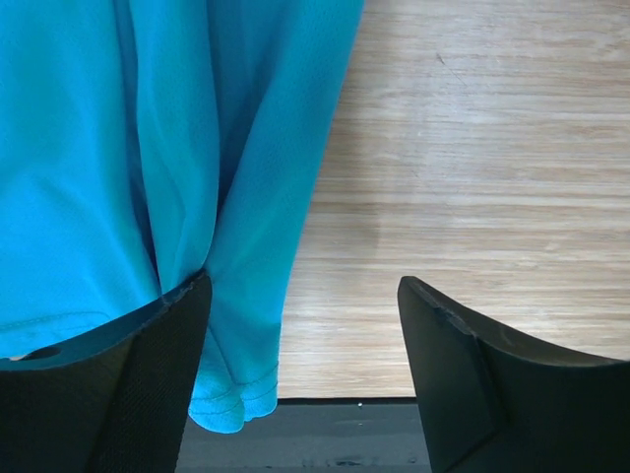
What's the camera's distance to the spot at [382, 44]? In cm, please. Reply in plain English.
12.9 centimetres.
The spot at [119, 359] is how far from the camera? In cm, please. Reply in plain English.
Looks like 7.8 centimetres.
Tell which is farther away: the spot at [605, 287] or the spot at [503, 157]. Reply in plain English.
The spot at [605, 287] is farther.
